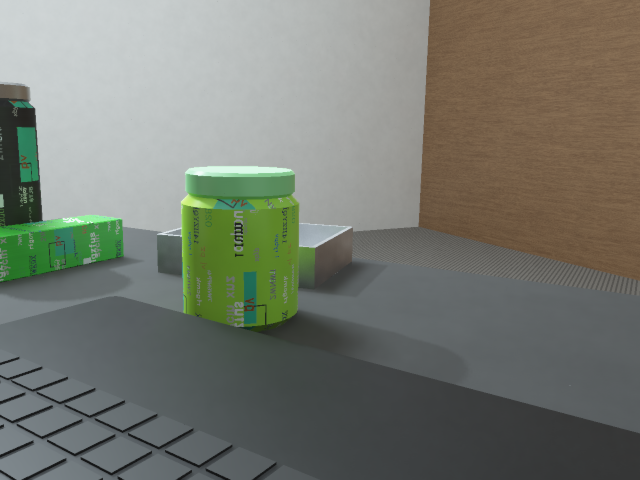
- what is distance of the spot at [323, 48] to the camera
- 414.1 centimeters
- How far would I have to move to get from the jar at [240, 245] to the spot at [277, 142] in a straight line?
- 383.1 centimeters
- Is the jar at [240, 245] nearer the camera than the spot at [339, 229], or is it the reverse?
- The jar at [240, 245]
